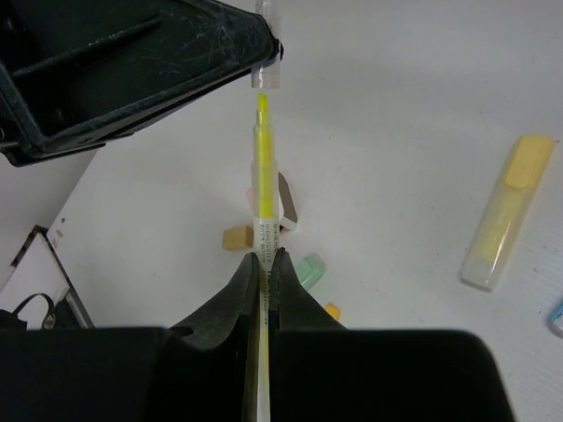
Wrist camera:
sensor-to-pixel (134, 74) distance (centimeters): 12.0
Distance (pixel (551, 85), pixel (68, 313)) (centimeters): 63.4
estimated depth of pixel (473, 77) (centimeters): 31.6
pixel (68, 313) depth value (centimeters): 54.0
